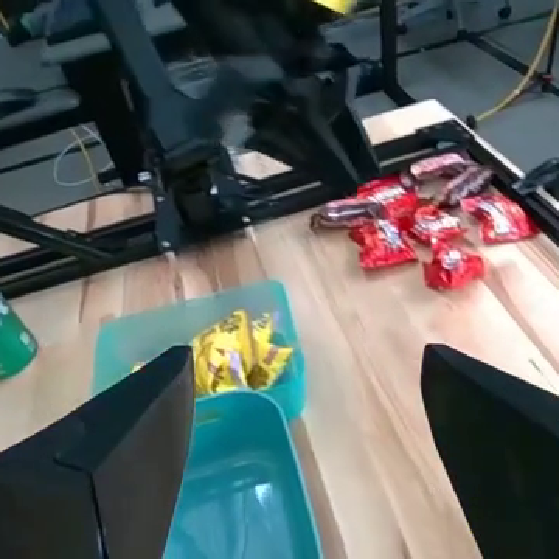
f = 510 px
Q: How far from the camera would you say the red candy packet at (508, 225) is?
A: It's about 55.6 cm away.
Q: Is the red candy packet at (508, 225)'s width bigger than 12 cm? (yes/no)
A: No
